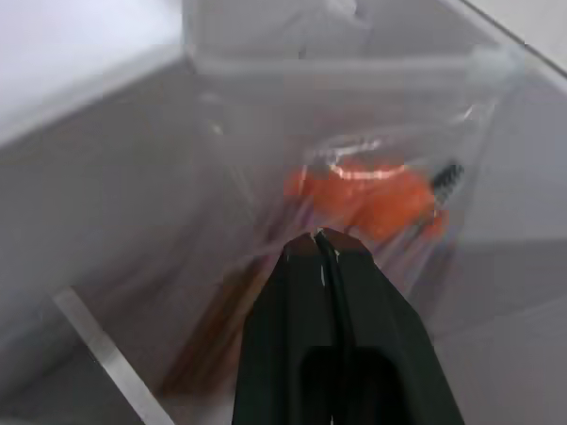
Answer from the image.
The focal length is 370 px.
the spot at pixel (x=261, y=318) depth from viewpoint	0.068 m.
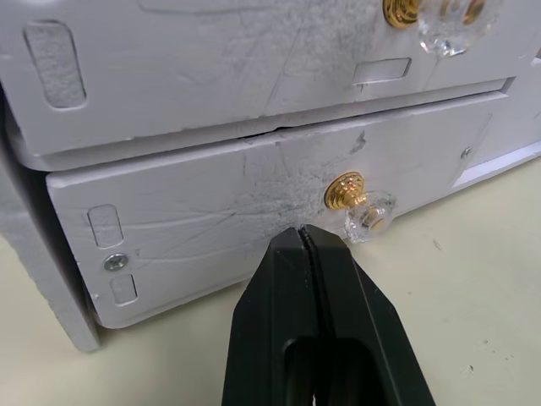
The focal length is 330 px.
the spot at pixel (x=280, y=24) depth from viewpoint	0.063 m.
